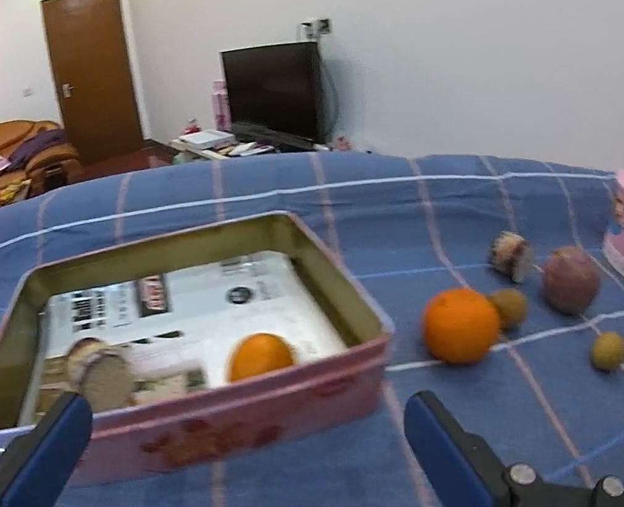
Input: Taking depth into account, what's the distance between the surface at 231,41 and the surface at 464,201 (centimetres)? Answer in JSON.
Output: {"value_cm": 220.3}
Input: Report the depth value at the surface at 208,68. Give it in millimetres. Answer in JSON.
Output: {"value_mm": 2361}
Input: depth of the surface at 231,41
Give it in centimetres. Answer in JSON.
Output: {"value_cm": 203.1}
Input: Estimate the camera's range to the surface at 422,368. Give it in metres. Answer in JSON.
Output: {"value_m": 0.204}
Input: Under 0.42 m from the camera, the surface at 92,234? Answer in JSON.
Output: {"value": true}
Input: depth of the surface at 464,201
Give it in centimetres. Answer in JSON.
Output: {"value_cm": 32.8}
